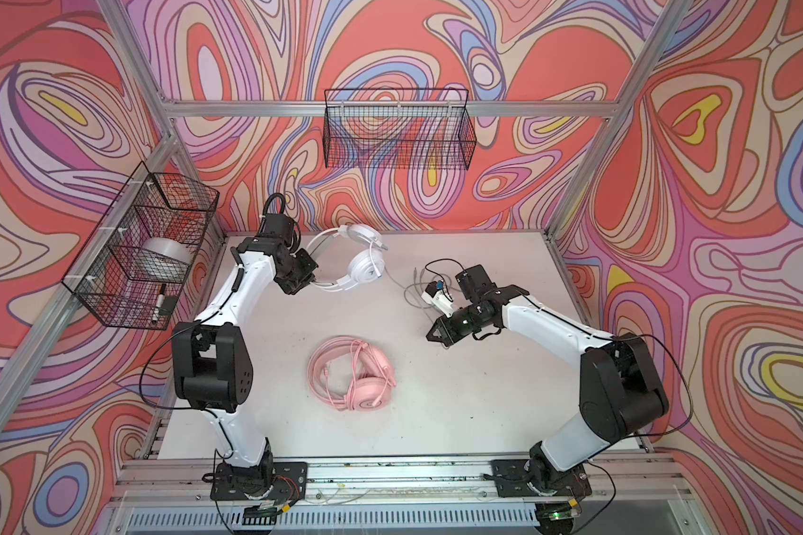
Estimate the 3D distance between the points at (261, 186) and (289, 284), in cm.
46.8
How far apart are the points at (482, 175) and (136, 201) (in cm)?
96.7
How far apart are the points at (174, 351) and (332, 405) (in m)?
0.430
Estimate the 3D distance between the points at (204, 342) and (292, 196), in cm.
73.6
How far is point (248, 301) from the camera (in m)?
0.558
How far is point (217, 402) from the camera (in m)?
0.496
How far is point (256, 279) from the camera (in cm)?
58.8
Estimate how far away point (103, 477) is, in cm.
70.4
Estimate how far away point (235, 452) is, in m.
0.596
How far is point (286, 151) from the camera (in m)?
1.048
